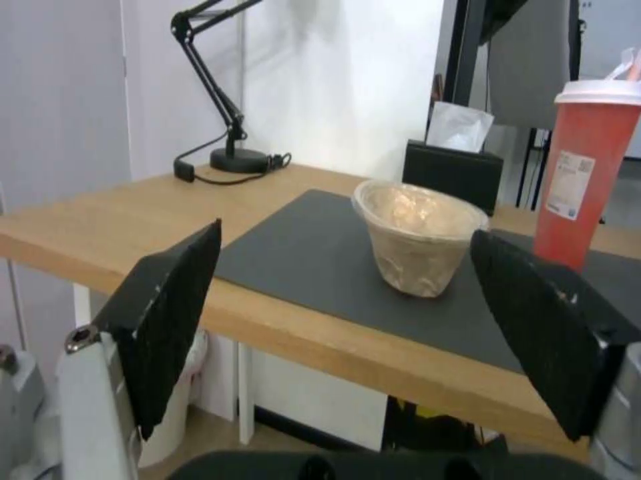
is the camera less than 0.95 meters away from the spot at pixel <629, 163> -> no
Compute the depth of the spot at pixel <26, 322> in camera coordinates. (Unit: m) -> approximately 0.808 meters
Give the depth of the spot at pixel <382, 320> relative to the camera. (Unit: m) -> approximately 0.310 meters
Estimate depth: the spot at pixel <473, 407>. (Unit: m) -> approximately 0.245 meters
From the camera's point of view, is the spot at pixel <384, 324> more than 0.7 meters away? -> no
